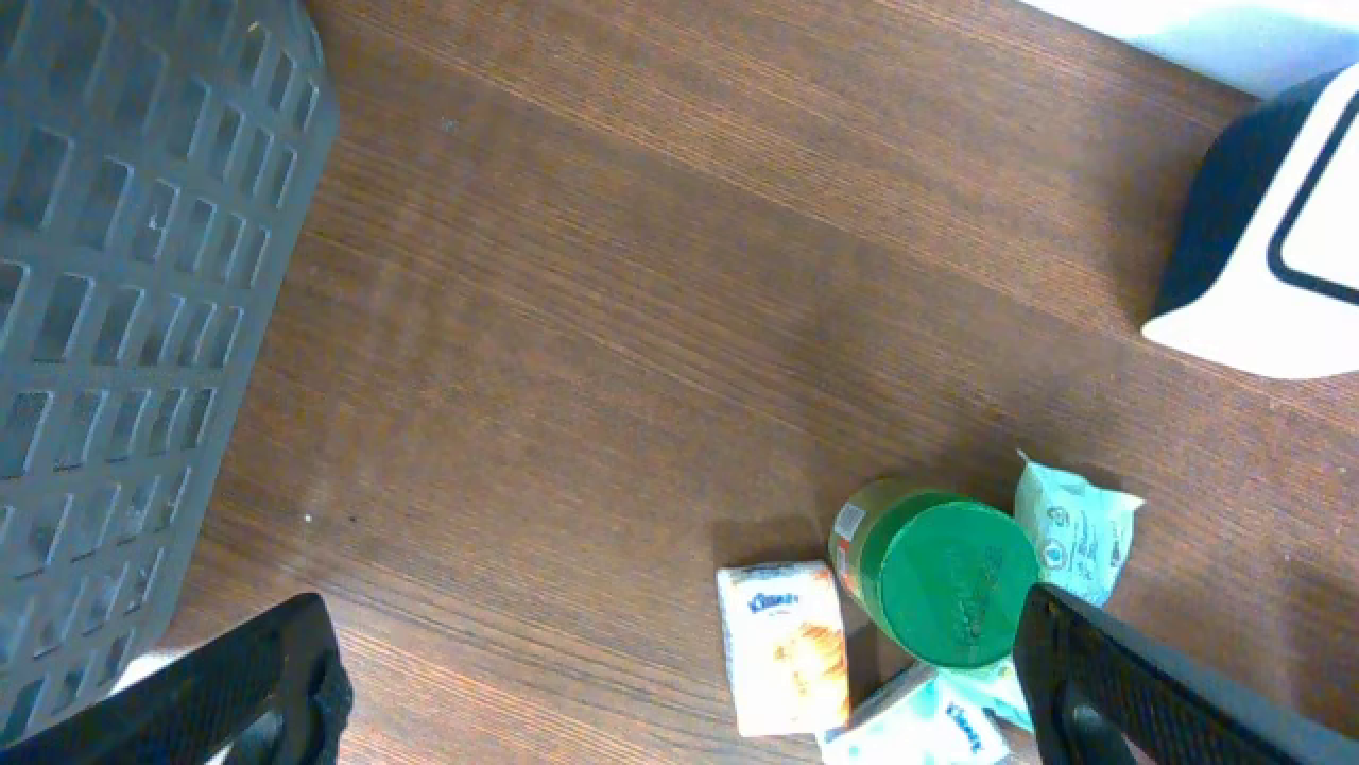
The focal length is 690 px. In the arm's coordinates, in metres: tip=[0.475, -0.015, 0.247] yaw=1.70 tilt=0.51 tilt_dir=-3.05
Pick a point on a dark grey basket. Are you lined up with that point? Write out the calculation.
Dark grey basket: pixel (166, 98)
Spot straight below the gripper: (666, 479)
Gap right in the image ≈ -0.166 m
Gap up in the image ≈ 0.132 m
Image right, in the arm's axes = (cos(yaw), sin(yaw)) = (cos(1.70), sin(1.70)) = (-0.129, 0.992)
Image up, in the arm's axes = (-sin(yaw), cos(yaw)) = (-0.992, -0.129)
Move = gap right × image right + gap up × image up = -0.166 × (-0.129, 0.992) + 0.132 × (-0.992, -0.129) = (-0.110, -0.182) m
Goal = tip + move = (0.475, -0.015) + (-0.110, -0.182) = (0.365, -0.197) m
Distance to move = √((-0.110)² + (-0.182)²) = 0.213 m
Lined up (within 0.02 m)? 0.213 ≥ 0.02, so no
